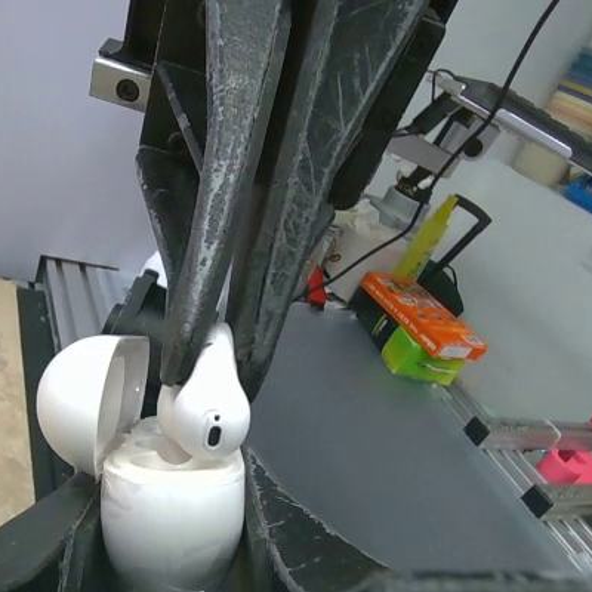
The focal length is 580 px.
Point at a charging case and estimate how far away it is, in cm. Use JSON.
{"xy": [172, 506], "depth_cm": 8.6}
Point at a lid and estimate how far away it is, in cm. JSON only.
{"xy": [91, 391], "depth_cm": 9.2}
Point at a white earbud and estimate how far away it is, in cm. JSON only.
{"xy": [206, 410], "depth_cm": 9.1}
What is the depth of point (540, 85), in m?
2.486
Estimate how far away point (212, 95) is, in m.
0.095
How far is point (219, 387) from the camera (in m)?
0.092
